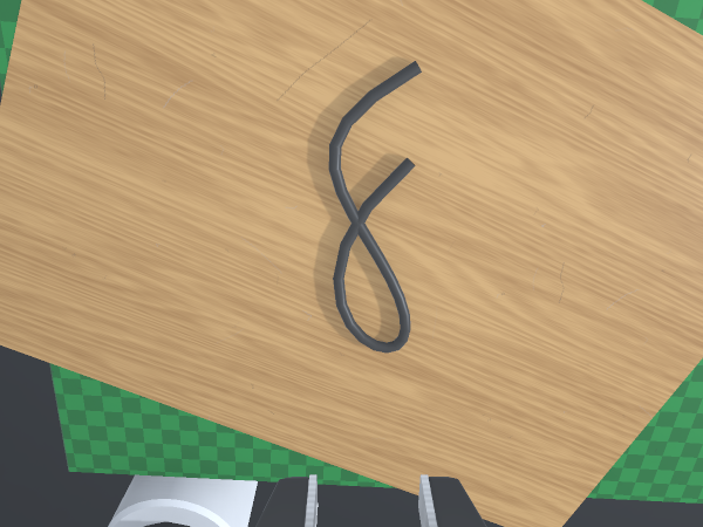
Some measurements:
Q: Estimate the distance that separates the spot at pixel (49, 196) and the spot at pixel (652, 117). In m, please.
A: The distance from the spot at pixel (49, 196) to the spot at pixel (652, 117) is 0.312 meters.
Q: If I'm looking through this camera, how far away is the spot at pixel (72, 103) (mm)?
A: The spot at pixel (72, 103) has a depth from the camera of 254 millimeters.
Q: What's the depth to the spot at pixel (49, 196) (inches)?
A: The distance between the lens and the spot at pixel (49, 196) is 10.7 inches.
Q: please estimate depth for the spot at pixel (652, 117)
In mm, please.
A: Looking through the camera, the spot at pixel (652, 117) is about 255 millimeters away.
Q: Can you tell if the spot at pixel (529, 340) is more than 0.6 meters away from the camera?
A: No
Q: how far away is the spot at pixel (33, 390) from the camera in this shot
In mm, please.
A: The distance from the camera to the spot at pixel (33, 390) is 1268 millimeters.
